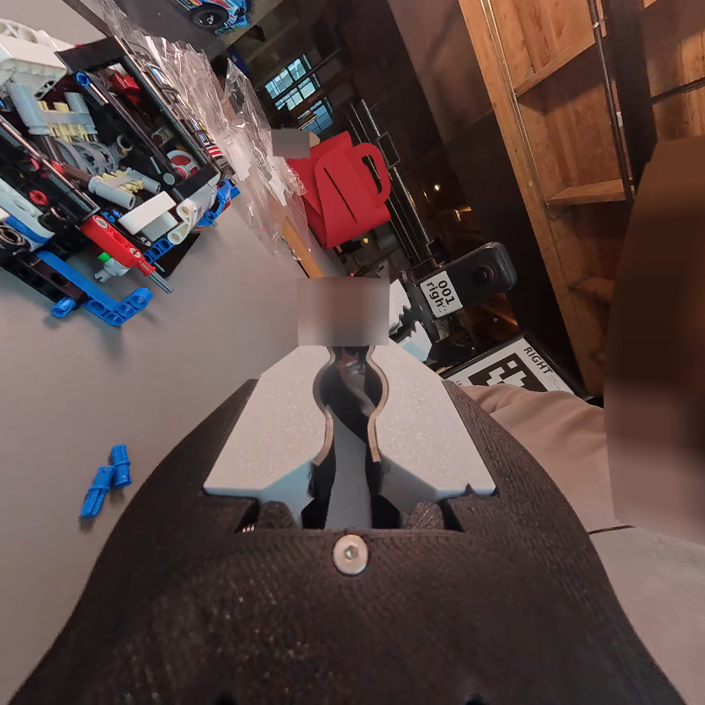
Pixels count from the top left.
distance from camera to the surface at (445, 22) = 3.12 m
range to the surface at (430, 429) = 0.08 m
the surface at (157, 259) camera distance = 0.19 m
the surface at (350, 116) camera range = 4.57 m
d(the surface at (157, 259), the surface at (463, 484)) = 0.22 m
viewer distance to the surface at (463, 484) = 0.07 m
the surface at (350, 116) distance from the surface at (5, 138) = 5.72 m
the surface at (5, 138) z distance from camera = 0.10 m
